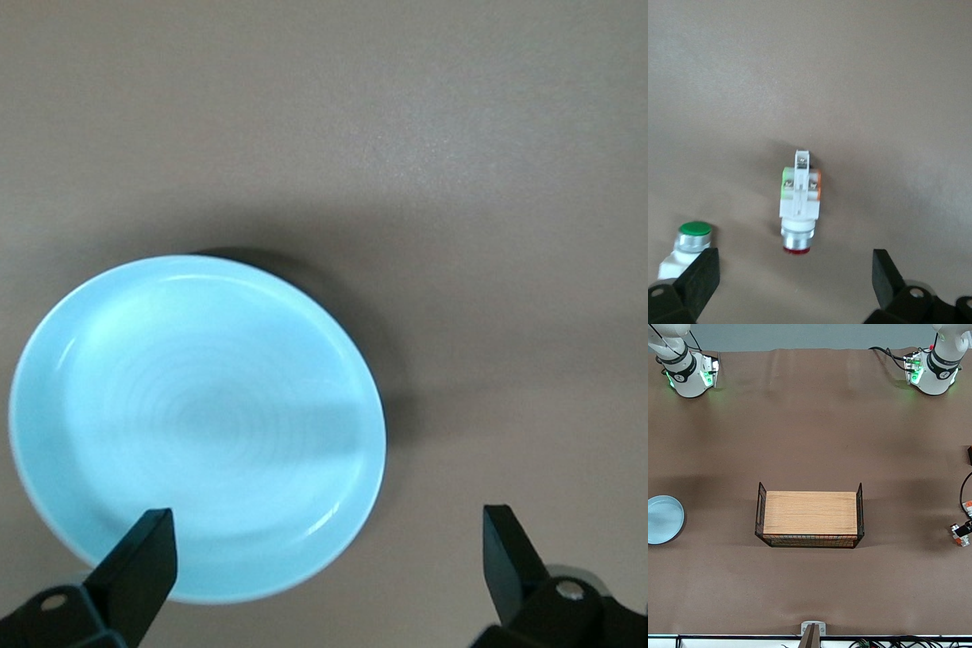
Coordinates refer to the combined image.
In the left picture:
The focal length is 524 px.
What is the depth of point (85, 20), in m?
0.231
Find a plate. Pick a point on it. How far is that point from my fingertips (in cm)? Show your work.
Where the fingertips would meet: at (329, 516), depth ≈ 16.4 cm
Plate: at (200, 427), depth ≈ 27.6 cm
Forward = object depth − fingertip depth = 27.6 − 16.4 = 11.2 cm
Right of the fingertips ≈ -7.6 cm
Down from the fingertips ≈ -0.6 cm
Straight-line distance = √(forward² + right² + down²) = √(11.2² + (-7.6)² + (-0.6)²) = 13.5 cm
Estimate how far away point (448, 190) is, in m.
0.246
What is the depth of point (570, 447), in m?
0.276
